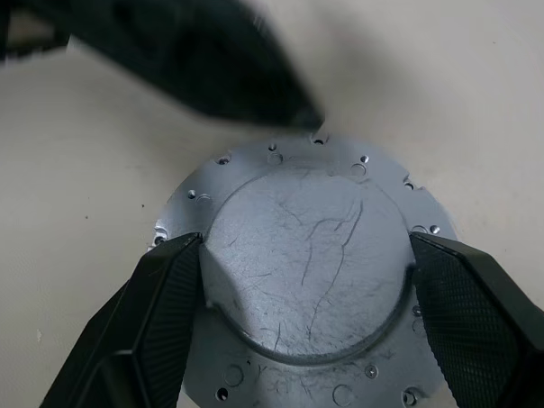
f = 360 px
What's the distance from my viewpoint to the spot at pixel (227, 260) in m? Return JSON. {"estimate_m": 0.096}
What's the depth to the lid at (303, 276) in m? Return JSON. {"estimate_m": 0.093}
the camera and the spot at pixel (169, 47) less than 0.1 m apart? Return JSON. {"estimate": true}
